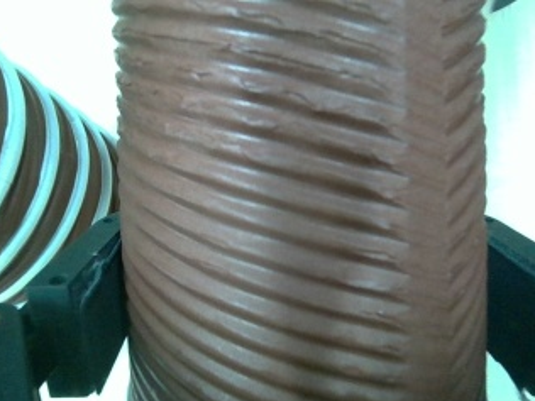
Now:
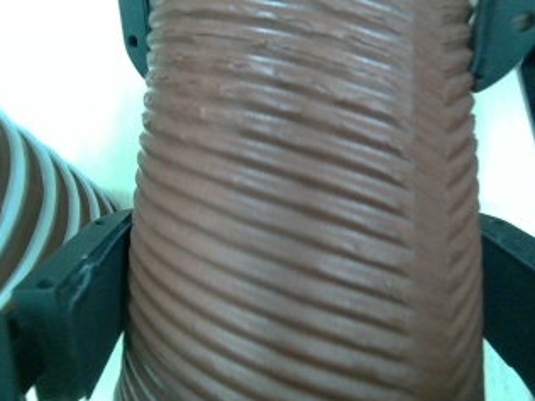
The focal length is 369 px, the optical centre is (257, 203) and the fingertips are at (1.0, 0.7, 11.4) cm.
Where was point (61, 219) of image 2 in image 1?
[94, 183]
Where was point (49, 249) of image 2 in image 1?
[85, 213]
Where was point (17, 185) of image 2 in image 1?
[53, 152]
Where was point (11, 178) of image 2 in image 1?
[47, 145]
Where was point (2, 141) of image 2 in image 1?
[36, 107]
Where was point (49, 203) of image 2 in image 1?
[84, 169]
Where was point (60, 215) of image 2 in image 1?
[92, 180]
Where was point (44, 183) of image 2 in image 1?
[78, 149]
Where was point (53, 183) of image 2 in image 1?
[86, 149]
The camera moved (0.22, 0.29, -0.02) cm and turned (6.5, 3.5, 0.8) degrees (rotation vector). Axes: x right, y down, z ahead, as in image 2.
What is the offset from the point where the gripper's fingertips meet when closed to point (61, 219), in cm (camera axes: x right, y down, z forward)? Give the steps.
Match in image 1: (94, 183)
Lens distortion: small
Corrected for the turn = (94, 183) rotated by (-6.5, -3.5, -0.8) degrees = (66, 227)
Disparity in y = 227 − 219 = 8 px, too small to triangulate
Depth ≈ 12.6 cm
Right of the camera = (x − centre x) × depth / focal length = (61 − 257) × 12.6 / 369 = -6.7 cm
Down from the camera = (y − centre y) × depth / focal length = (219 − 203) × 12.6 / 369 = 0.5 cm
Offset = (right, down, depth) − fingertips = (-6.7, 0.5, 12.6) − (1.0, 0.7, 11.4) = (-7.7, -0.2, 1.2) cm
If I closed now, would that point be between the fingertips? no
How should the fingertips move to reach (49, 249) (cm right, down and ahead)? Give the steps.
Match in image 1: (85, 213)
Lens distortion: small, but the parallax is too slight for a reliable depth
Depth ≈ 11.9 cm
Right of the camera = (x − centre x) × depth / focal length = (49 − 257) × 11.9 / 369 = -6.7 cm
Down from the camera = (y − centre y) × depth / focal length = (249 − 203) × 11.9 / 369 = 1.5 cm
Offset = (right, down, depth) − fingertips = (-6.7, 1.5, 11.9) − (1.0, 0.7, 11.4) = (-7.7, 0.8, 0.5) cm
If I closed now, would that point be between the fingertips? no
